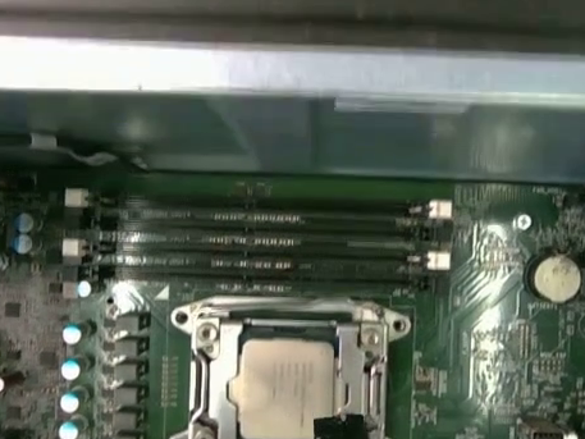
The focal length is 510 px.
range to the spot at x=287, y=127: 15 cm.
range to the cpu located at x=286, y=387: 21 cm.
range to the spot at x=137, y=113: 14 cm.
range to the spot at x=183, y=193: 22 cm.
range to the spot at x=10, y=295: 22 cm.
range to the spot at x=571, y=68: 7 cm.
